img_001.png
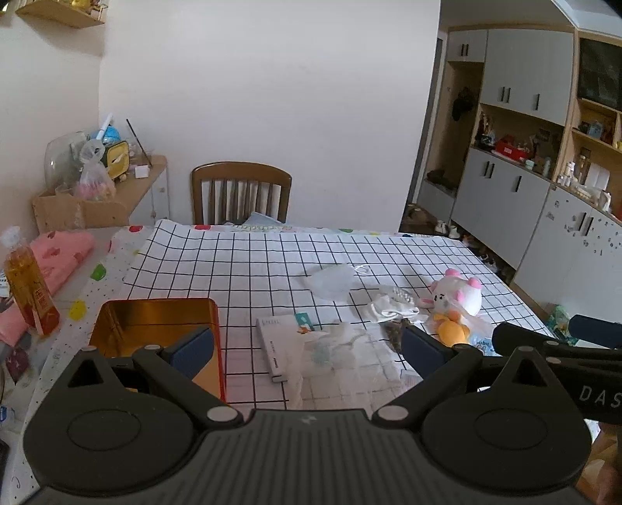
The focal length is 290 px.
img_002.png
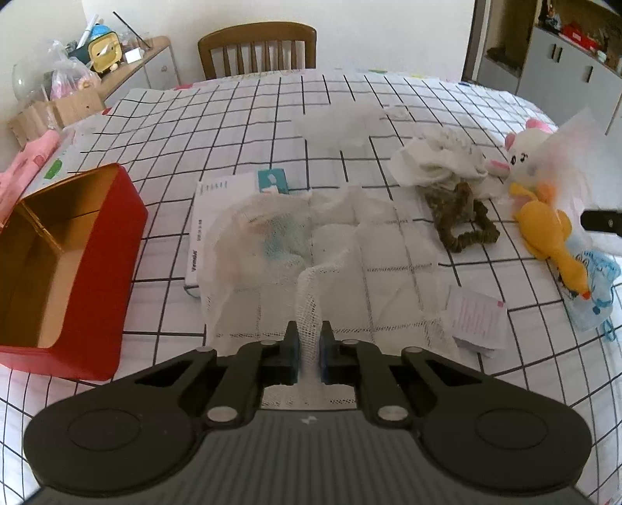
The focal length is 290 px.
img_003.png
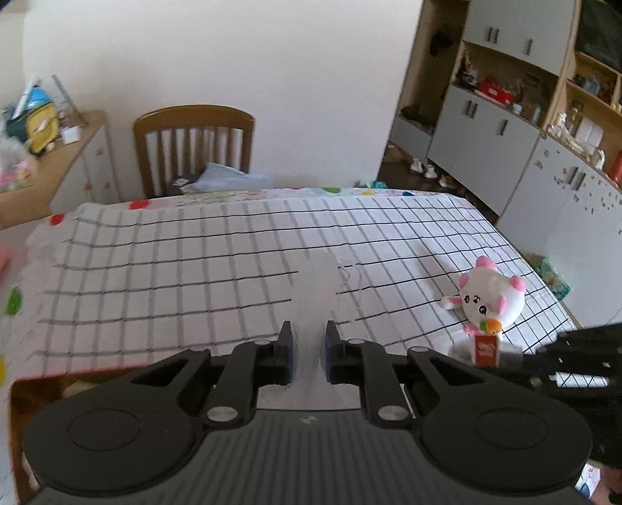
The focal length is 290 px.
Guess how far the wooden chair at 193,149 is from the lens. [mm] 1011
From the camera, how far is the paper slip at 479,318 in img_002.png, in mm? 186
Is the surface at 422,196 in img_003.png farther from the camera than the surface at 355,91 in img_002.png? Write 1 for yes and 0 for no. 1
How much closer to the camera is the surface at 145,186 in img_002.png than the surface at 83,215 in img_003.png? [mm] 90
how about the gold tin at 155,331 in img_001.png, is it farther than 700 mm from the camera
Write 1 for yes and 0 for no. 0
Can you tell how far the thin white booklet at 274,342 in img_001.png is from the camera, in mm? 406
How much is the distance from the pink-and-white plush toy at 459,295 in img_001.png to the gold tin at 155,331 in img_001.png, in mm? 522
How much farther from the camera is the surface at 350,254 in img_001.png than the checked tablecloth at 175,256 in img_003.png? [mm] 301
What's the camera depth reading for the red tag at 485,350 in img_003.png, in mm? 148
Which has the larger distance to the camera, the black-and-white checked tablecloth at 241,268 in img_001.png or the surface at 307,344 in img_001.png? black-and-white checked tablecloth at 241,268 in img_001.png
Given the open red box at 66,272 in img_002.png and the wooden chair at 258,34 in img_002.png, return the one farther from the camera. wooden chair
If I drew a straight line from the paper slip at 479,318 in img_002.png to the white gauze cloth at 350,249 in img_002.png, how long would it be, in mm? 114
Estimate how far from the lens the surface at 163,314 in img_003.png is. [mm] 326
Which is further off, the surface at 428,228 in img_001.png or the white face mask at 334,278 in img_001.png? surface at 428,228 in img_001.png
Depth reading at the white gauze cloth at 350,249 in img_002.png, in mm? 227
